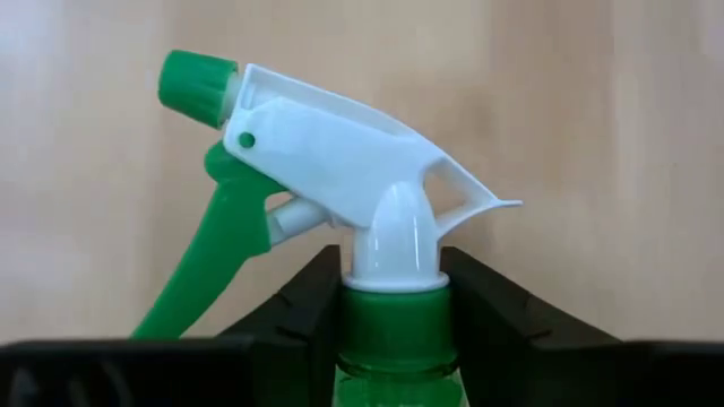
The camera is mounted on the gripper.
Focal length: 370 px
Prompt: What is the depth value of point [127, 293]? A rough figure will do.
Response: 15cm, roughly.

Prompt: I want to know how far point [308, 68] is from the camera. A rough figure will do.
Response: Close to 15cm.

Prompt: Does point [548, 310] lie farther from the camera than point [39, 59]? (yes/no)
Response: No

